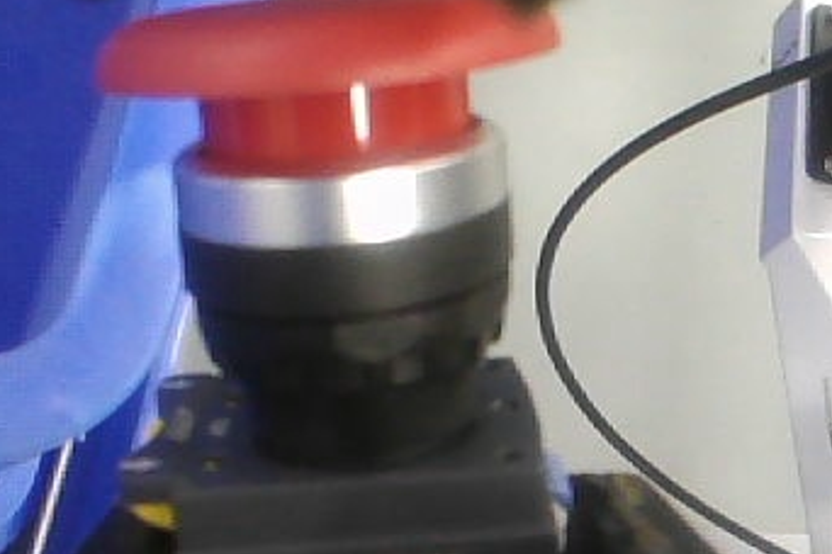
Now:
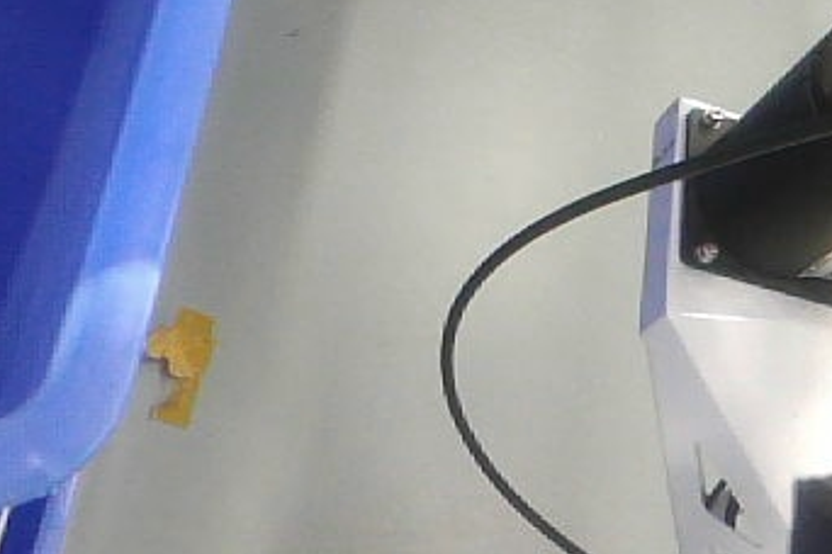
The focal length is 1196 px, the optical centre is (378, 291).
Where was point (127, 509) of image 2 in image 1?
hidden
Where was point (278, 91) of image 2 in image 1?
hidden
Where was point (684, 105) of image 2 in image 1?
[808, 0]
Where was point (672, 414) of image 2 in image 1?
[797, 346]
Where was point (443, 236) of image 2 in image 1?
[535, 170]
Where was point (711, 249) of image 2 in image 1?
out of view
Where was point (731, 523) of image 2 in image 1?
out of view
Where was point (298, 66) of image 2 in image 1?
out of view
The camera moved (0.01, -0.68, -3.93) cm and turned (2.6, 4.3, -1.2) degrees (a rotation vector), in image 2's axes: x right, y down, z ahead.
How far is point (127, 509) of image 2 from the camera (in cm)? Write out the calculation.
Same point in image 1: hidden, so can't triangulate
Estimated depth ≈ 109.4 cm
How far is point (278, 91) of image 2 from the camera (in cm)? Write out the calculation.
Same point in image 1: hidden, so can't triangulate
Estimated depth ≈ 132.3 cm
